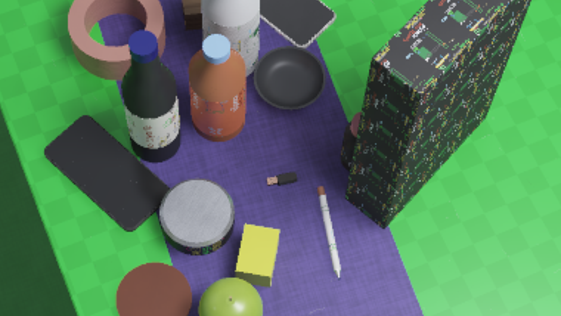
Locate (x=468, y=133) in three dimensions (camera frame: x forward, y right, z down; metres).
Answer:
(1.516, 0.225, -0.029)

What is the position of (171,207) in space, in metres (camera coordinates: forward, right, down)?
(1.444, -0.123, 0.056)

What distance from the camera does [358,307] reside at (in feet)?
4.715

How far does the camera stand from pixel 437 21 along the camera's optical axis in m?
1.209

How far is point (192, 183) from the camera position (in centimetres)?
145.7

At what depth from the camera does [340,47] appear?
158.0cm

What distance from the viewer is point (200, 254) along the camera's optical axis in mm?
1451

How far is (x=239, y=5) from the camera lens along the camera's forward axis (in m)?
1.413

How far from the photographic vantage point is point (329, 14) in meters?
1.590

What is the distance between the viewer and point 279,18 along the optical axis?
158.5 centimetres

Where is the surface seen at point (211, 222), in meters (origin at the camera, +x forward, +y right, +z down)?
(1.438, -0.078, 0.073)

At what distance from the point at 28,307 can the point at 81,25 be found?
2.961 ft

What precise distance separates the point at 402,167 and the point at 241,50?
0.278 metres

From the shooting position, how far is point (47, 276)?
91.24 inches
